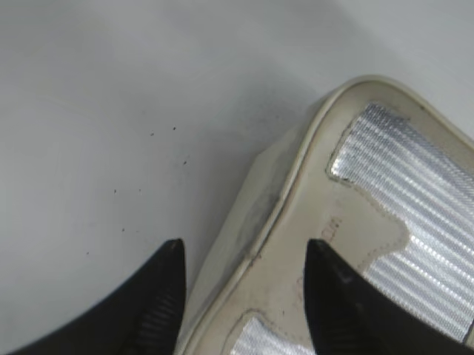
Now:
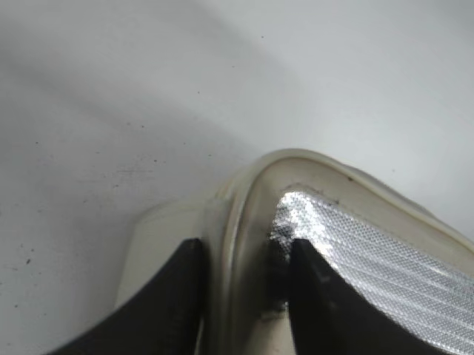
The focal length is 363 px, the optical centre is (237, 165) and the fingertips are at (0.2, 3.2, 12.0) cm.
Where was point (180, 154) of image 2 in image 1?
[292, 112]
